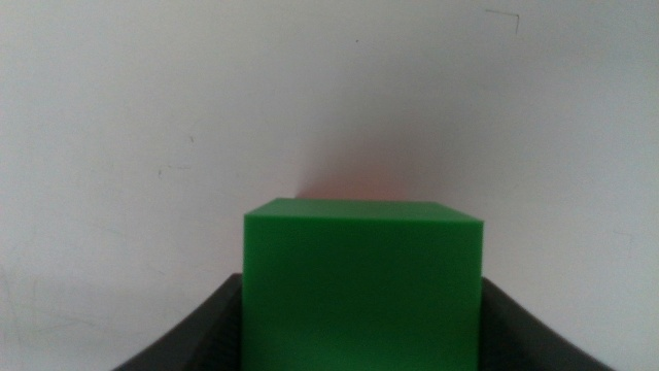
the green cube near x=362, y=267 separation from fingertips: 0.019 m
